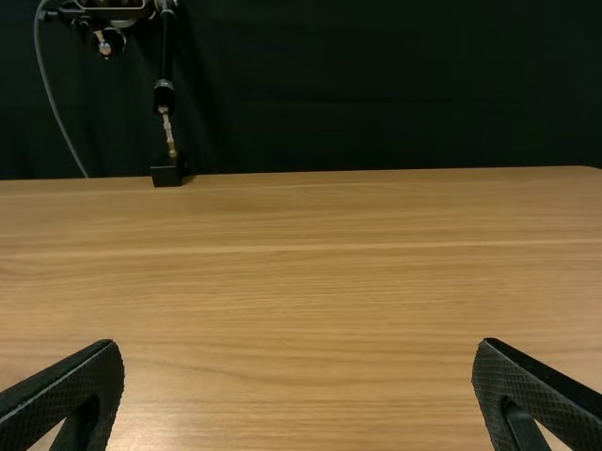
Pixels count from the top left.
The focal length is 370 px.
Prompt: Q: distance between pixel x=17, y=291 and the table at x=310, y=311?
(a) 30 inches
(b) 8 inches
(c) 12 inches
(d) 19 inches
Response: (c) 12 inches

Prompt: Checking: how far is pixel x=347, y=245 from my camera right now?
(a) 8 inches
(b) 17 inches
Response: (b) 17 inches

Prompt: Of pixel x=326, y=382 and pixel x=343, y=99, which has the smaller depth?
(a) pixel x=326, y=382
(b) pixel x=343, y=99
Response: (a) pixel x=326, y=382

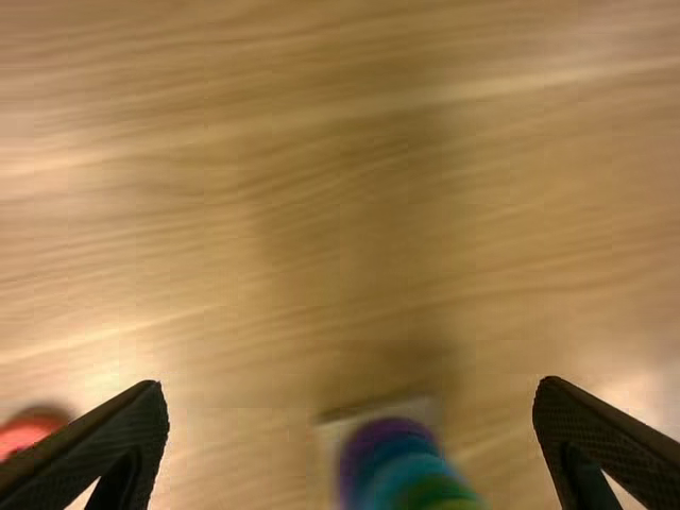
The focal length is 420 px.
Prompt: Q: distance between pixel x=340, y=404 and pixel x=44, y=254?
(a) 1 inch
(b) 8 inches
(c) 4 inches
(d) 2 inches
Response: (b) 8 inches

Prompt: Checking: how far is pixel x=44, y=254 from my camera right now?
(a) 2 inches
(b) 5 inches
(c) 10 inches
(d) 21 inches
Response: (c) 10 inches

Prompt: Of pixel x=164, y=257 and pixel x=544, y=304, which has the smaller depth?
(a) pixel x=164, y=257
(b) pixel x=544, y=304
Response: (a) pixel x=164, y=257

